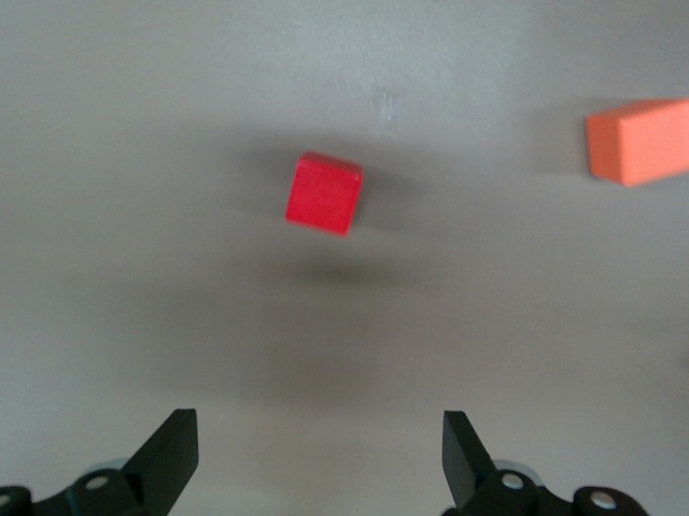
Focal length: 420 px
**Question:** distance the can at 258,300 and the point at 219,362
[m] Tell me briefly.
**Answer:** I can't spot any can.

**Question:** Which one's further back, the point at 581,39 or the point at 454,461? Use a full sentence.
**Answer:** Between the point at 581,39 and the point at 454,461, the more distant from the lens is the point at 581,39.

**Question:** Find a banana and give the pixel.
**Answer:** There isn't a banana in this view.

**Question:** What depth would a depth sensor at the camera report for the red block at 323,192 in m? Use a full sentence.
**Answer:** The camera sees the red block at 323,192 at a depth of 0.329 metres.

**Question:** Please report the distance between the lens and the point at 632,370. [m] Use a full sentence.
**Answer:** The distance from the camera to the point at 632,370 is 0.439 metres.

